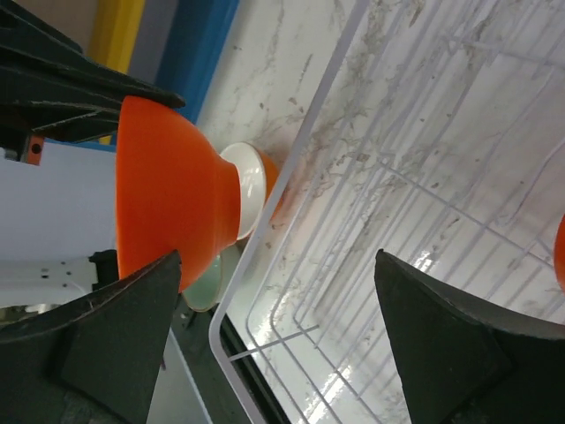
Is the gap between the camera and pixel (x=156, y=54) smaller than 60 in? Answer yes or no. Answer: Yes
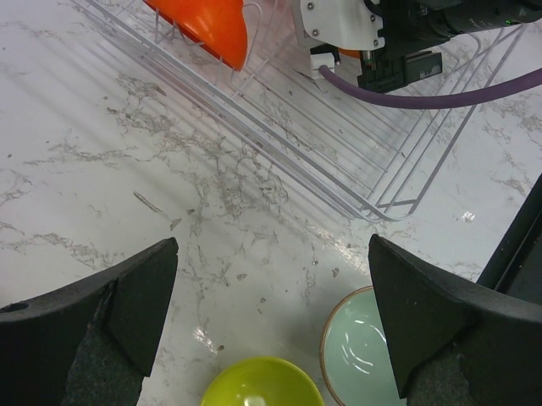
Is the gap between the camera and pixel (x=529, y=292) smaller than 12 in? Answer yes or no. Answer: No
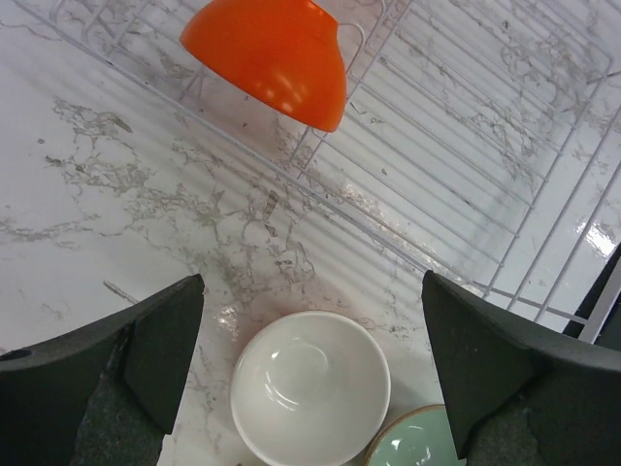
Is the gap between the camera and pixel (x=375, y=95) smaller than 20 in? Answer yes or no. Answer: Yes
